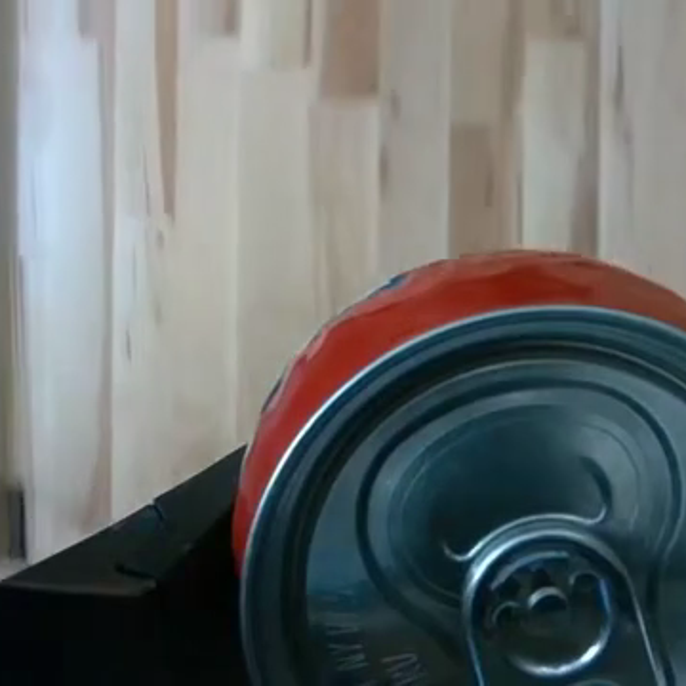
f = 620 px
Q1. Please report the distance between the lens and the silver pull-tab lid at pixel <544, 498>. I need it in centimetres. Digits only.
A1. 6.9

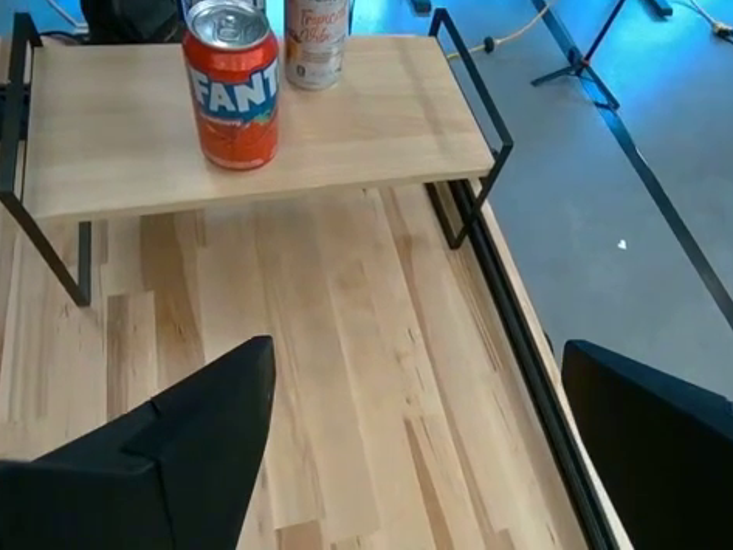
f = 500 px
Q2. Please report the distance between the lens and the orange-red can at pixel <231, 85>. I need it in centimetres. Digits only.
A2. 34.7

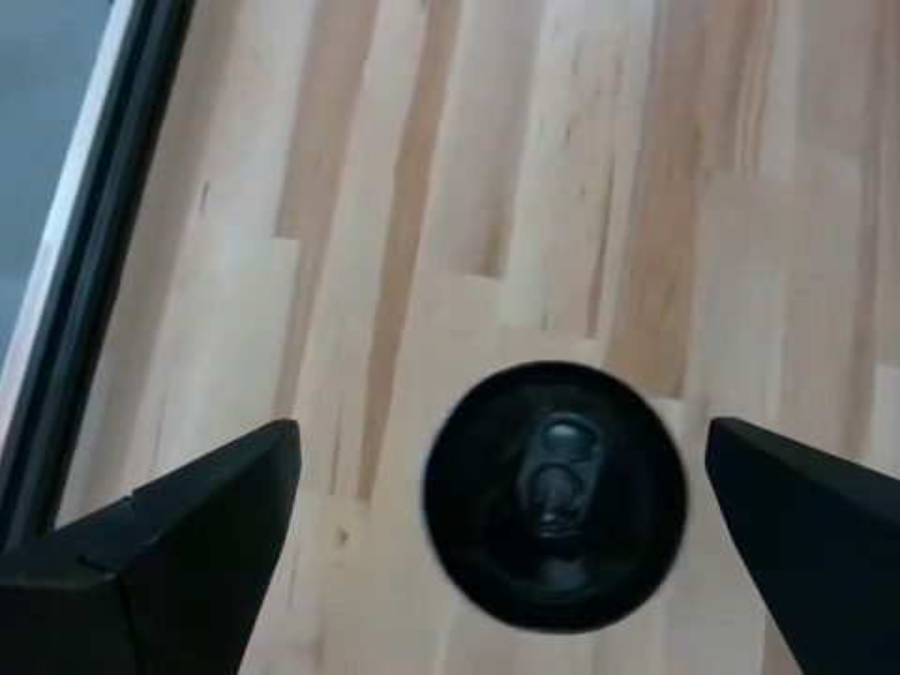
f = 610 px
Q3. Please report the distance between the lens and the upright can at pixel <554, 495>. I need it in centimetres. Digits only.
A3. 11.9

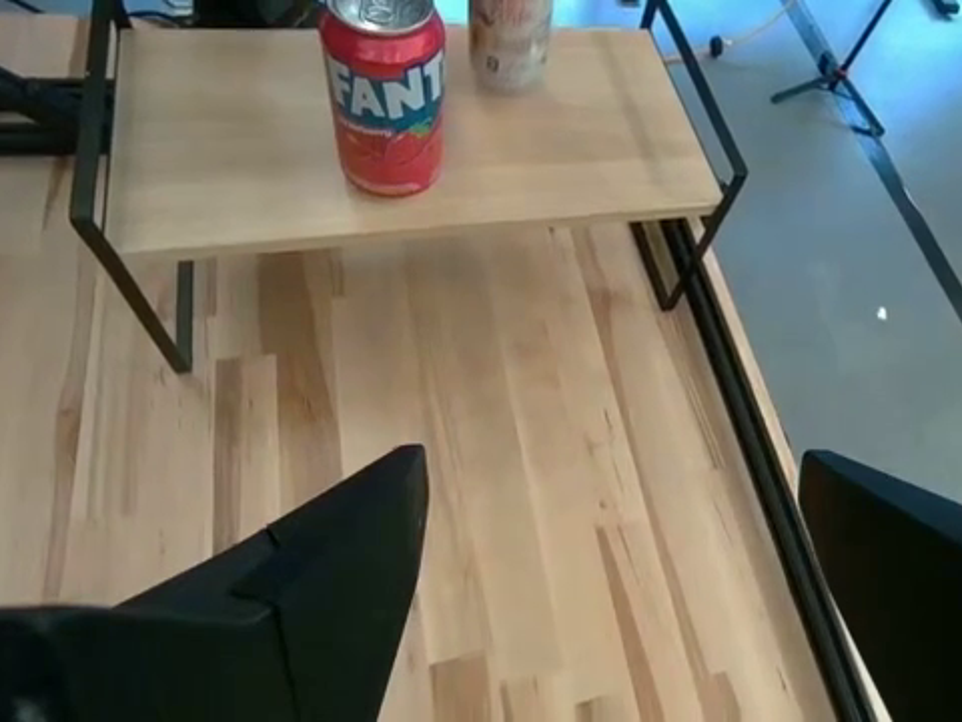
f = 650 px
Q4. Please report the distance between the lens and the pale can at pixel <512, 51>. I need it in centimetres. Digits only.
A4. 45.5

